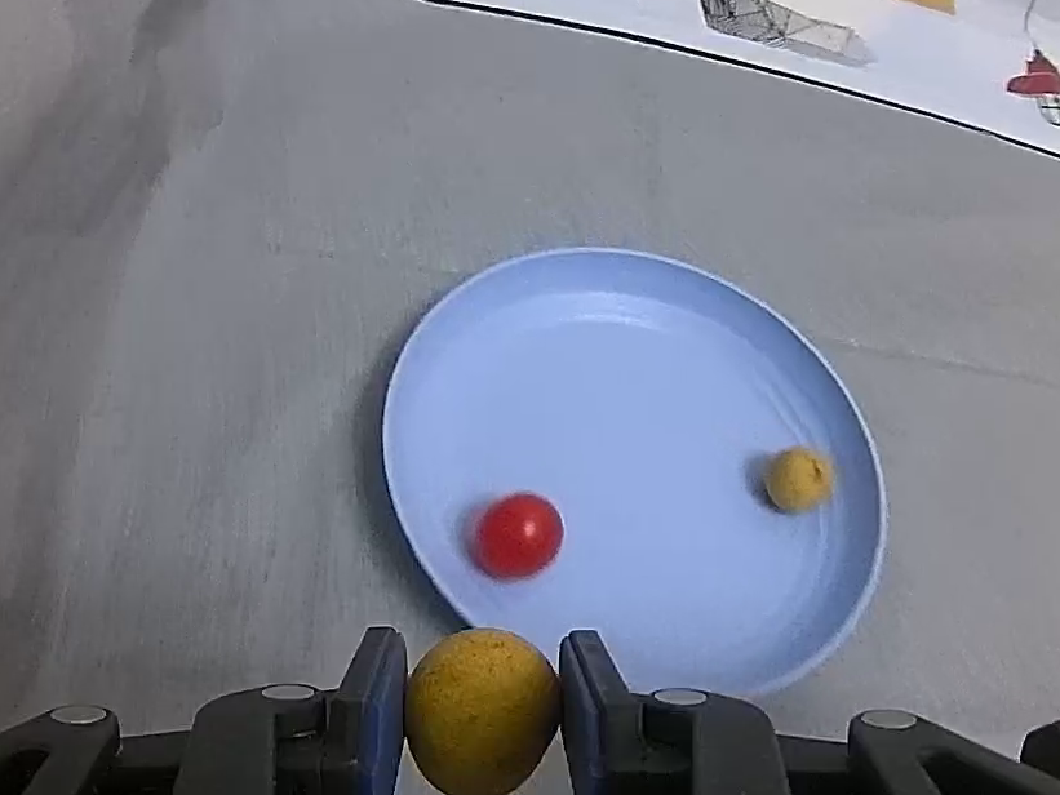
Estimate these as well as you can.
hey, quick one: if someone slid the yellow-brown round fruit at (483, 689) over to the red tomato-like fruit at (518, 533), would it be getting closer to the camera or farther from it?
farther
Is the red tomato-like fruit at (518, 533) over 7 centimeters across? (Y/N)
N
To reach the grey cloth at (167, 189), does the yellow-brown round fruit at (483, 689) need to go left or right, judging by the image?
left
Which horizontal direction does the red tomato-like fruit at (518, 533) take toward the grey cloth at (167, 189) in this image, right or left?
left
